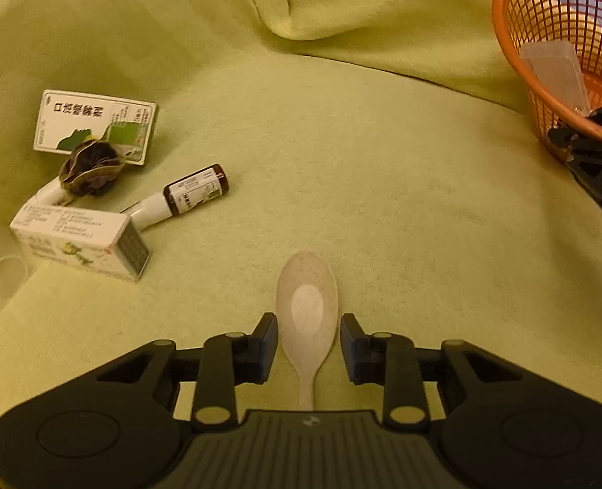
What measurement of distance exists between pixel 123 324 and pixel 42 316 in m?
0.08

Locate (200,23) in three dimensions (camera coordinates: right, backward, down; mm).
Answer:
(-131, -353, -284)

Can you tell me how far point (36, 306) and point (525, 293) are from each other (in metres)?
0.34

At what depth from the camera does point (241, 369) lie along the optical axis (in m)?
0.10

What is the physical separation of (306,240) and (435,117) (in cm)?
22.2

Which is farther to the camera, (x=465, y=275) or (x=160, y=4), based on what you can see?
(x=160, y=4)

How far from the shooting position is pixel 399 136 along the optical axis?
29.8 centimetres

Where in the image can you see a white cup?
(2, 277)

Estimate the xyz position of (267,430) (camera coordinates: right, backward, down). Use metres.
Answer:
(-0.007, -0.058, 0.036)

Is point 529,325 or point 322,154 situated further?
point 322,154

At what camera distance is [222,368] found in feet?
0.27

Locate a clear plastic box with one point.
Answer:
(551, 68)

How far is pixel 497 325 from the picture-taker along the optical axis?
0.17 m

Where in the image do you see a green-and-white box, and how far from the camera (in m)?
(93, 124), 0.233 m

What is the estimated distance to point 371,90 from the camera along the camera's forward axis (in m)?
0.36

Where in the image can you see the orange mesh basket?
(511,46)

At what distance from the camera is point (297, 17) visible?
421mm

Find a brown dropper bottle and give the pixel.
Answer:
[195, 188]

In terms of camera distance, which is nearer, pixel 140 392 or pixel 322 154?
pixel 140 392

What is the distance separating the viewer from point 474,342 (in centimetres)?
17.0

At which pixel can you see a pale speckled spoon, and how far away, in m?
(307,304), 0.166 m

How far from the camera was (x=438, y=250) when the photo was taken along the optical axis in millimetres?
212

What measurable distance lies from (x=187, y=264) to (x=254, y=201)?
0.07 meters
